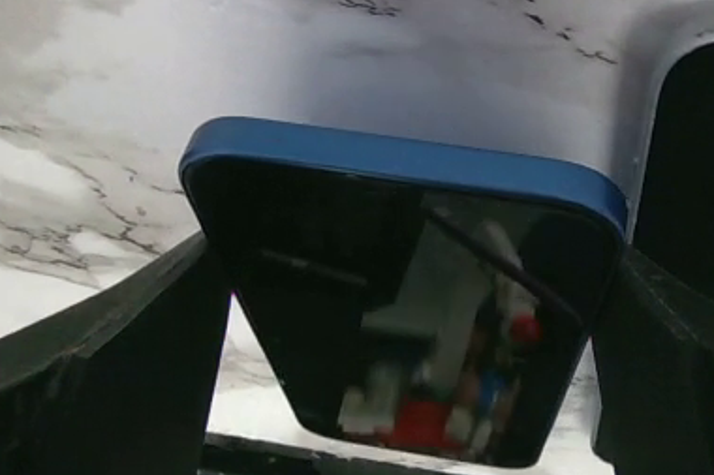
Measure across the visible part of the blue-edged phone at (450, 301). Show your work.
Physical span: about 6.8 cm
Opposite edges: (228, 270), (591, 322)
Span in the image = sqrt((591 - 228)^2 + (322 - 270)^2) = 367 px
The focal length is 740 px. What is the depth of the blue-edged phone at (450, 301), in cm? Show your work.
Depth = focal length * physical span / span in the image = 740 * 6.8 / 367 = 13.7 cm
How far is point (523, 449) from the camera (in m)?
0.177
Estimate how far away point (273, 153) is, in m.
0.113
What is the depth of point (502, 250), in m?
0.121
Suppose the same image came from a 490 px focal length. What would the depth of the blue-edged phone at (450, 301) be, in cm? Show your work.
Depth = focal length * physical span / span in the image = 490 * 6.8 / 367 = 9.1 cm
